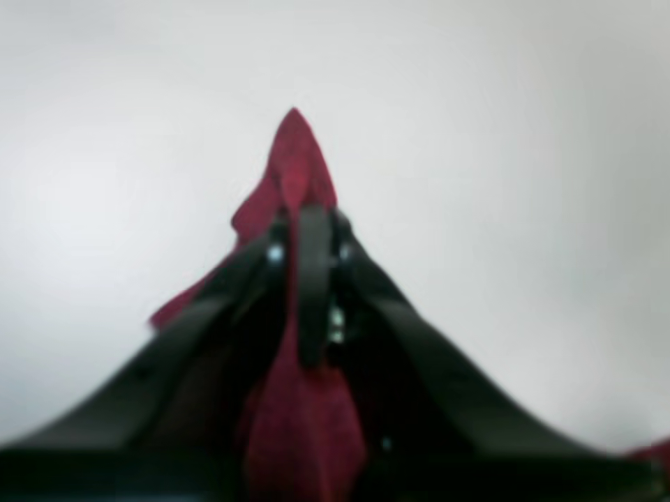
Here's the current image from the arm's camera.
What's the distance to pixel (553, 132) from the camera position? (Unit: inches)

Estimated at 8 inches.

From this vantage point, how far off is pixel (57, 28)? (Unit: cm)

Pixel (57, 28) sits about 13 centimeters away.

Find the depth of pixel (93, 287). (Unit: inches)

5 inches.

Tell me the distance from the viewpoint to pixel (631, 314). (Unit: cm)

Depth: 19 centimeters.

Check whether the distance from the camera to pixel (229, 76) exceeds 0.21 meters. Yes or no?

No.

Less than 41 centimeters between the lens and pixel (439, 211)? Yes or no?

Yes.

